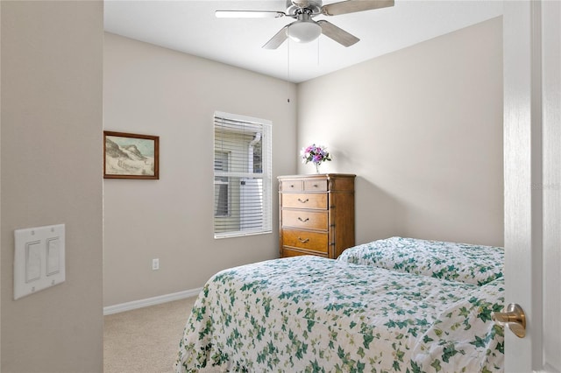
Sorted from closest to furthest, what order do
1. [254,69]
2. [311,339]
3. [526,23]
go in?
[526,23] → [311,339] → [254,69]

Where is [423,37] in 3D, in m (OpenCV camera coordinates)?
(1.50, -1.56, 3.69)

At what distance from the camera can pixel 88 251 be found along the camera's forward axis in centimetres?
84

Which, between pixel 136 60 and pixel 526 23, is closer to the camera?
pixel 526 23

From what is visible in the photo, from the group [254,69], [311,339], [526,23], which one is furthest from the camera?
[254,69]

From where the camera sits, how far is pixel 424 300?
5.85ft

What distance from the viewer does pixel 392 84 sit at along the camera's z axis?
411cm

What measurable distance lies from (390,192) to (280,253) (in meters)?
1.61

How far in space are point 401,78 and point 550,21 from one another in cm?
356

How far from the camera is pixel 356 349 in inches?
60.6

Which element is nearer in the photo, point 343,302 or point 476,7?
point 343,302

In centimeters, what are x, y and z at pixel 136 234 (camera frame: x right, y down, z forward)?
(-151, 50, 370)

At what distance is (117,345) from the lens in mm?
2787

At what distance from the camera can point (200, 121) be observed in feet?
13.8

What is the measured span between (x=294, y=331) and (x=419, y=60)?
3.29m

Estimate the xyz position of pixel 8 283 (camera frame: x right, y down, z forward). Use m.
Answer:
(-0.49, 0.17, 0.63)

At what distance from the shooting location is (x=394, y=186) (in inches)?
161

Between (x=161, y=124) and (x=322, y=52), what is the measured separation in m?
1.99

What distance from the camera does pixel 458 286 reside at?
6.68 feet

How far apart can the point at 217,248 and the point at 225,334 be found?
222 cm

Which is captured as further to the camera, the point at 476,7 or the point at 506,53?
the point at 476,7

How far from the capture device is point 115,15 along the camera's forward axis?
10.5 feet

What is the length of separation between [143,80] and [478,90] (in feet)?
11.1
